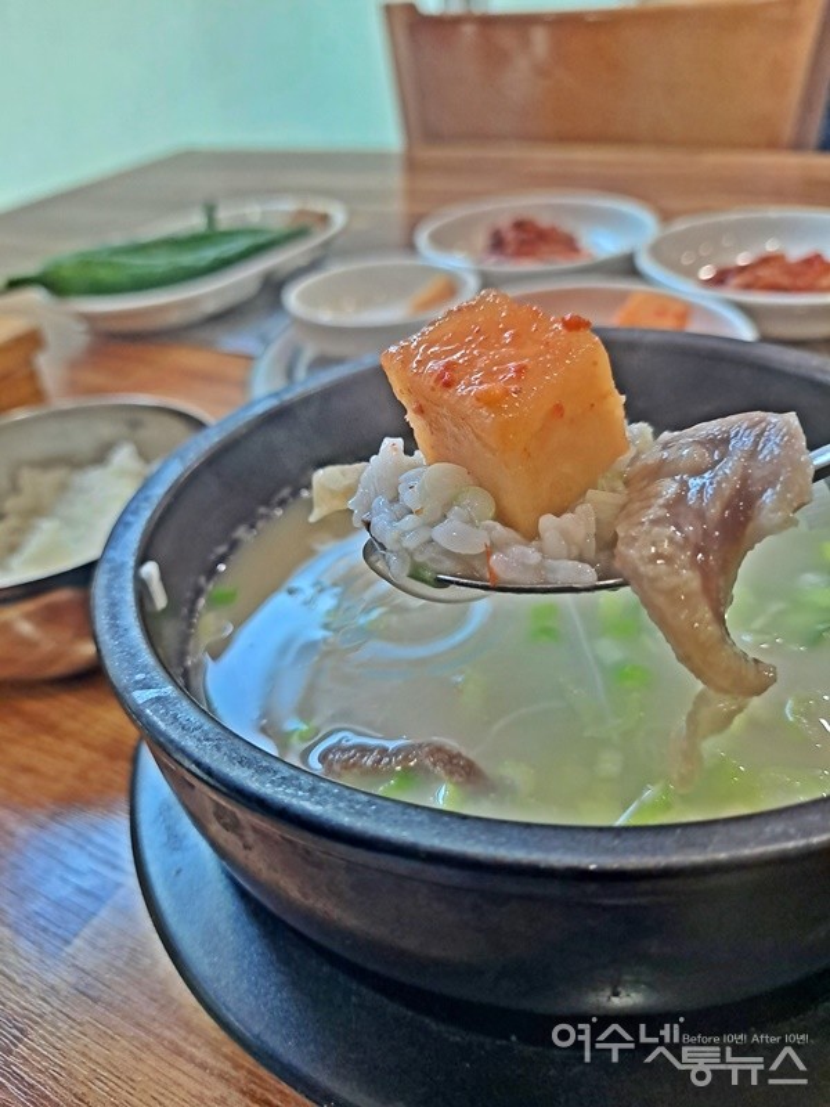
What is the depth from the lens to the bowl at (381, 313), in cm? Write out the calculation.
Edges: (290, 322), (480, 282)
Physical size across the line of sight ≈ 10.3 cm
Size in pixels = √((480 - 290)² + (322 - 282)²) = 194 px
Focal length ≈ 770 px
Depth = focal length · physical size / size in pixels = 770 · 10.3 / 194 = 40.9 cm
